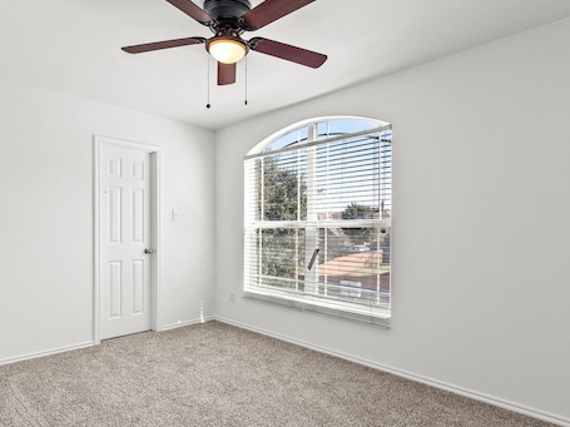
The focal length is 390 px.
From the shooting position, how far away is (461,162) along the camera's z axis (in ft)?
9.55

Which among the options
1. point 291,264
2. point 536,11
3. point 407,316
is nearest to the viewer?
point 536,11

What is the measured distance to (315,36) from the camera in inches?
105

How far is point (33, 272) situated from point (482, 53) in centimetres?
398

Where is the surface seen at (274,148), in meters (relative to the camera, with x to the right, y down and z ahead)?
(-0.12, -0.71, 4.31)

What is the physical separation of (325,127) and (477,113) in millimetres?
1394

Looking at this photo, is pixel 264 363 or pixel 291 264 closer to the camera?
pixel 264 363

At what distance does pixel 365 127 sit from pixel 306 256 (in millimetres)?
1361

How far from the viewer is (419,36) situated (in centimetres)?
270

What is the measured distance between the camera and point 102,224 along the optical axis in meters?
3.85

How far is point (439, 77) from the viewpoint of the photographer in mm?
3037

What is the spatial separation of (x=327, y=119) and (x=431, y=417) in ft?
8.61

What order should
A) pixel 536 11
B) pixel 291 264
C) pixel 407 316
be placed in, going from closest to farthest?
pixel 536 11 < pixel 407 316 < pixel 291 264

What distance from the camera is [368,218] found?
11.3 feet

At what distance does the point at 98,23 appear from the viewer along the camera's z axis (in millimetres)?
2373

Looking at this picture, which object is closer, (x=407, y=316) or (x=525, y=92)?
(x=525, y=92)

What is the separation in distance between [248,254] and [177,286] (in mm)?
915

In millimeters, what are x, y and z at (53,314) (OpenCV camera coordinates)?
(-2155, 943, 3401)

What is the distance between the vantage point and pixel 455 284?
114 inches

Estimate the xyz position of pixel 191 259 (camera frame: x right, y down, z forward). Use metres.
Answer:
(-1.14, 0.56, 4.60)

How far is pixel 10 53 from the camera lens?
2.71m

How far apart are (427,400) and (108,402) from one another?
2.17 m

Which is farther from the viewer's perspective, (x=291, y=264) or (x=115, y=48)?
(x=291, y=264)
